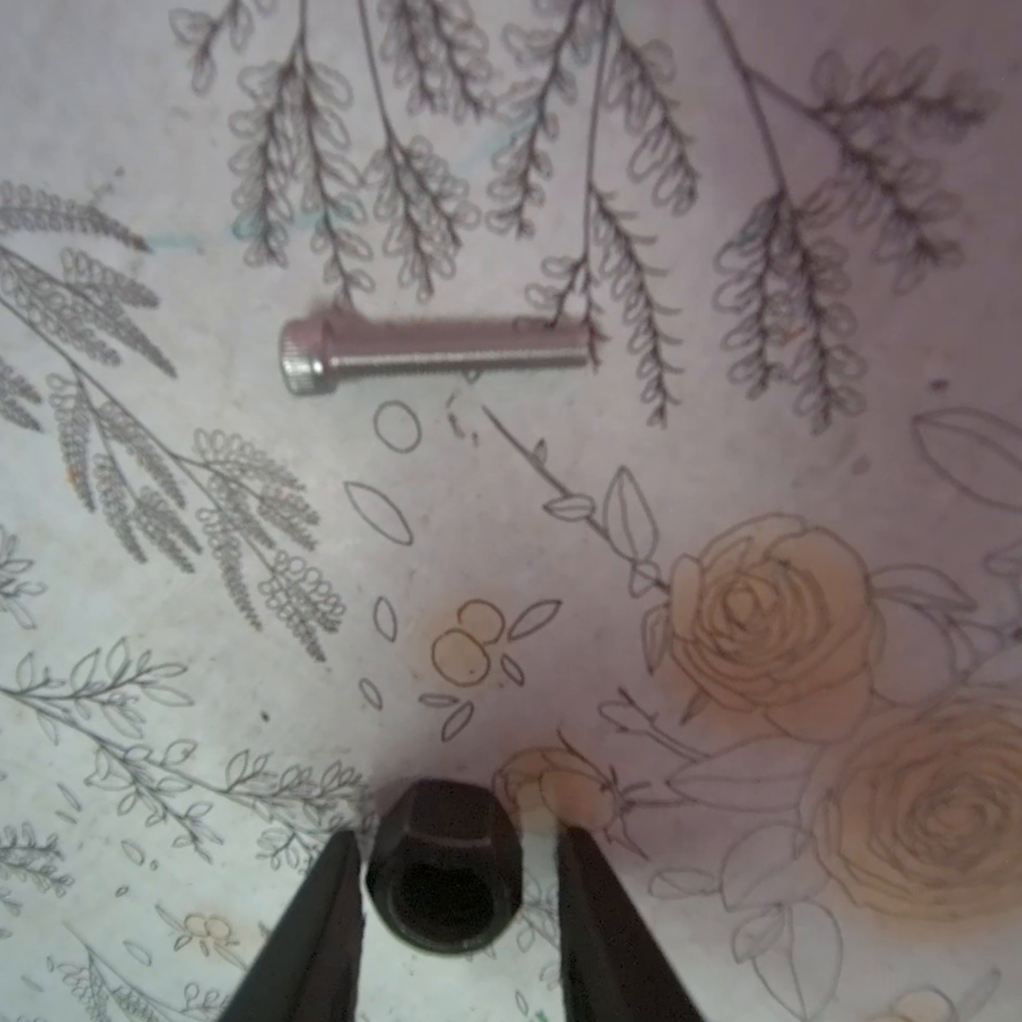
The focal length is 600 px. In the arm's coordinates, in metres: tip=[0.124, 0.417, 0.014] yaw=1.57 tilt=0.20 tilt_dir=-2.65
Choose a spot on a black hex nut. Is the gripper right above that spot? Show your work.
Black hex nut: pixel (443, 879)
Where the gripper would land: (462, 872)
Offset right in the image ≈ -0.002 m
Offset up in the image ≈ 0.004 m
Image right, in the arm's axes = (cos(yaw), sin(yaw)) = (cos(1.57), sin(1.57)) = (0.001, 1.000)
Image up, in the arm's axes = (-sin(yaw), cos(yaw)) = (-1.000, 0.001)
Move = offset right * image right + offset up * image up = -0.002 * (0.001, 1.000) + 0.004 * (-1.000, 0.001) = (-0.004, -0.002) m
Goal = tip + move = (0.124, 0.417) + (-0.004, -0.002) = (0.120, 0.415) m
Distance to move = sqrt((-0.004)^2 + (-0.002)^2) = 0.004 m
Lined up (within 0.02 m)? 0.004 < 0.02, so yes
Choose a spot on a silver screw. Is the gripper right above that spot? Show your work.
Silver screw: pixel (431, 349)
Where the gripper would land: (462, 872)
Offset right in the image ≈ -0.004 m
Offset up in the image ≈ 0.074 m
Image right, in the arm's axes = (cos(yaw), sin(yaw)) = (cos(1.57), sin(1.57)) = (0.001, 1.000)
Image up, in the arm's axes = (-sin(yaw), cos(yaw)) = (-1.000, 0.001)
Move = offset right * image right + offset up * image up = -0.004 * (0.001, 1.000) + 0.074 * (-1.000, 0.001) = (-0.074, -0.004) m
Goal = tip + move = (0.124, 0.417) + (-0.074, -0.004) = (0.050, 0.413) m
Distance to move = sqrt((-0.074)^2 + (-0.004)^2) = 0.074 m
Lined up (within 0.02 m)? 0.074 >= 0.02, so no
